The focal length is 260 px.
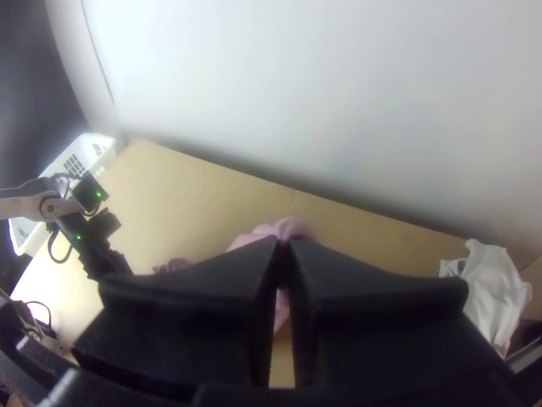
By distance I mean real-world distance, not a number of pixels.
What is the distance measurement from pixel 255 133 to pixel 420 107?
44.6 cm

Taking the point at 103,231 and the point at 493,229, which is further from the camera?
the point at 493,229

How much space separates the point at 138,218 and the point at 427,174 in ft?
2.415

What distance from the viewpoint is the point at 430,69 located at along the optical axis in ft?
1.205

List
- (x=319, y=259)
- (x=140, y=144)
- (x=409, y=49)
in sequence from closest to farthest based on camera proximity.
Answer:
(x=319, y=259)
(x=409, y=49)
(x=140, y=144)

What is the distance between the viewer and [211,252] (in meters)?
0.543

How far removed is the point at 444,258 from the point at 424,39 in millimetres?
457

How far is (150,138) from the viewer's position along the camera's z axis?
1027mm

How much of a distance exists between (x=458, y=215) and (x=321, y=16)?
619 millimetres

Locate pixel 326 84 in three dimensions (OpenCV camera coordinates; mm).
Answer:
(117, -253, 501)

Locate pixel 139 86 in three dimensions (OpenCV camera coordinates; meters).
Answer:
(-0.502, -0.421, 0.807)

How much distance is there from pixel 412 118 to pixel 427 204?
10.52 inches

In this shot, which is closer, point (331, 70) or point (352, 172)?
point (331, 70)

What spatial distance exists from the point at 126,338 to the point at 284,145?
2.259ft

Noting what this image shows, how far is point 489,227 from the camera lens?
55.5 centimetres

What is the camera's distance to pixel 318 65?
1.562 feet

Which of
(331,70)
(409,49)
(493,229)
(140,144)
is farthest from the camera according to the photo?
(140,144)

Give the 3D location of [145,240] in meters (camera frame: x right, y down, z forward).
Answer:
(-0.301, 0.094, 0.568)

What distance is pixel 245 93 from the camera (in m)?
0.619

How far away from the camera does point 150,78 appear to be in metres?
0.747

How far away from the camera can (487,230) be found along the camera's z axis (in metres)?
0.564

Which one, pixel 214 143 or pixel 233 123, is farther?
pixel 214 143

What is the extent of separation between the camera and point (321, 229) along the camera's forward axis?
0.558 m
